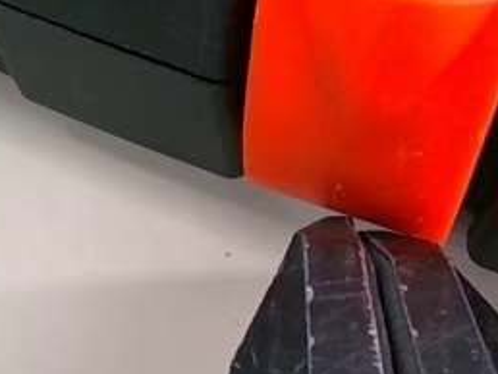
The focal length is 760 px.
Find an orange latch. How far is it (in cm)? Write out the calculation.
Pixel: (381, 66)
Opposite edges: (254, 35), (497, 104)
Size in the image = √((497 - 254)² + (104 - 35)²) = 253 px
Physical size ≈ 2.5 cm
Distance = focal length · physical size / size in the image = 760 · 2.5 / 253 = 7.5 cm
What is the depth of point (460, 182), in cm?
8.0
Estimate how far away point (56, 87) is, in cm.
10.7
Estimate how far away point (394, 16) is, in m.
0.07
